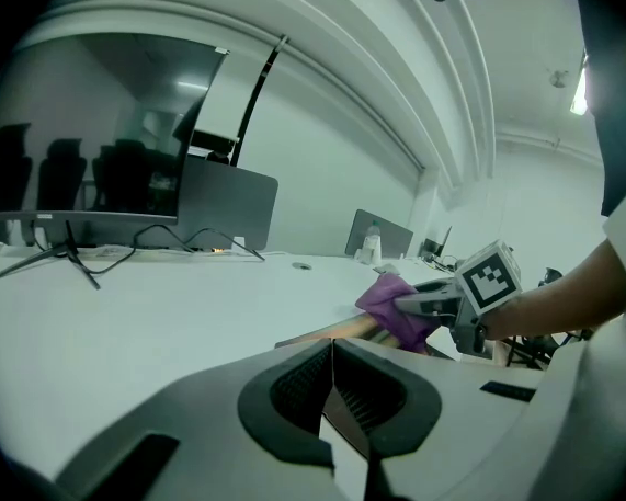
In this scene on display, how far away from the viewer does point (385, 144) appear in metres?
1.112

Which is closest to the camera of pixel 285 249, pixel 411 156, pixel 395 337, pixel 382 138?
pixel 395 337

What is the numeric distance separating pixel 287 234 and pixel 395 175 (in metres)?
1.108

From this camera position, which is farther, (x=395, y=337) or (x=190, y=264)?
(x=190, y=264)

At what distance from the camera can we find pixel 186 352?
0.486 ft

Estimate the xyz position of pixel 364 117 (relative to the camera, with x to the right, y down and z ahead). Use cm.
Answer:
(32.9, -91.0, 92.9)

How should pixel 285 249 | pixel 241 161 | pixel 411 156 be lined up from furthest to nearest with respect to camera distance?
pixel 411 156 > pixel 285 249 > pixel 241 161

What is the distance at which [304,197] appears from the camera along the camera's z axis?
88.0cm

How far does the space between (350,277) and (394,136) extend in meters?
1.293

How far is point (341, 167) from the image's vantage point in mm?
956

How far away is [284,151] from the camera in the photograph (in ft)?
2.443

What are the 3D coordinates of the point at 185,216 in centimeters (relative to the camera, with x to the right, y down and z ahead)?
(-33.1, -9.1, 37.8)

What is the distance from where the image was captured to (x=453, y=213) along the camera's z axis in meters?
1.932

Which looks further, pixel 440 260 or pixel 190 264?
pixel 440 260

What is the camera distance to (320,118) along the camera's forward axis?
0.779 m

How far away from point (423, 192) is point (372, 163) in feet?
2.926

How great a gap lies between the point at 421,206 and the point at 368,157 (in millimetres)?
940

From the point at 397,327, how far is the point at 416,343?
4.5 cm

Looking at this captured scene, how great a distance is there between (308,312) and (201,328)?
17.5cm

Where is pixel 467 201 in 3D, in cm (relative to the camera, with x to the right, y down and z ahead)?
(221.1, -75.6, 177.9)

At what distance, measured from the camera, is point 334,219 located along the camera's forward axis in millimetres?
1045

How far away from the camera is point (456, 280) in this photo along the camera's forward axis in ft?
0.689
